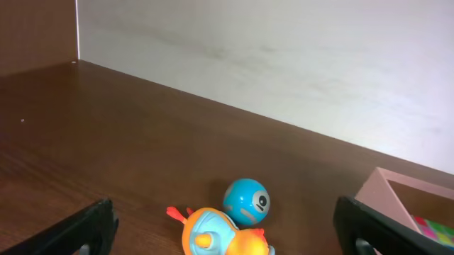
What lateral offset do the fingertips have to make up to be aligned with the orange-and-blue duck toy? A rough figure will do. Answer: 13 mm left
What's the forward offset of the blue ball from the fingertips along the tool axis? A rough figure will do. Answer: approx. 141 mm
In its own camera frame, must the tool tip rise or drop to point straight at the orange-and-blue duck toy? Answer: down
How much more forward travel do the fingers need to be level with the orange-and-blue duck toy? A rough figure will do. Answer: approx. 82 mm
